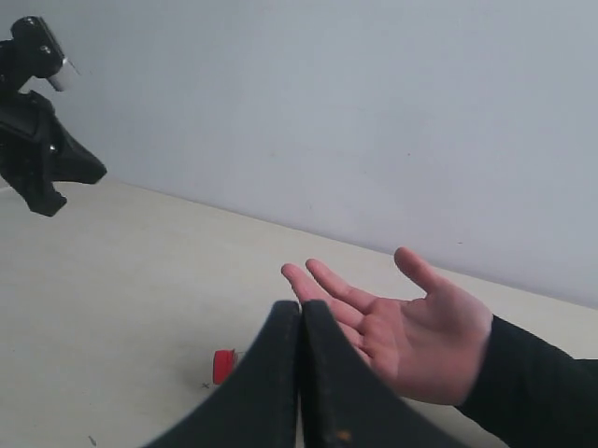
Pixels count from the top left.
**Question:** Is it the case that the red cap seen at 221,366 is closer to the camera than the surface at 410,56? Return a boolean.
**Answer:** true

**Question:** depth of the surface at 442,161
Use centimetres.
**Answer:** about 66.1 cm

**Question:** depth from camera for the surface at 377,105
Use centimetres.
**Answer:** about 66.8 cm

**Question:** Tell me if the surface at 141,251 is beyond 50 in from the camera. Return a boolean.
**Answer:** false

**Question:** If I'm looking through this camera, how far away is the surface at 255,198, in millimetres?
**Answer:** about 806 mm

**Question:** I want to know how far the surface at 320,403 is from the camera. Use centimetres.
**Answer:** about 7.3 cm

